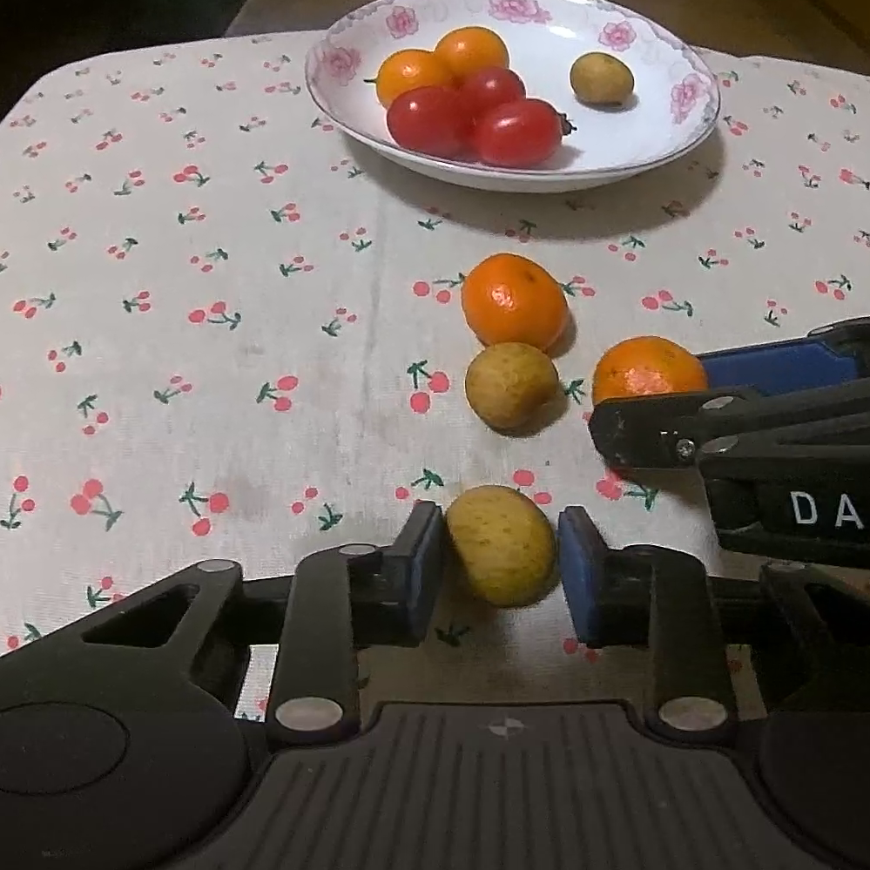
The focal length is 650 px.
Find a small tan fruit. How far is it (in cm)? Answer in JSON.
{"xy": [504, 541], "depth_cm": 14.4}
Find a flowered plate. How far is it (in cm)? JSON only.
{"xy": [548, 26], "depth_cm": 32.3}
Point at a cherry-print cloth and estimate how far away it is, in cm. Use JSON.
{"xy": [170, 329], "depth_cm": 20.4}
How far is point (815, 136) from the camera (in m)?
0.314
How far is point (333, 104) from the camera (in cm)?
24.5
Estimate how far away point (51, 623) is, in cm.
14.2
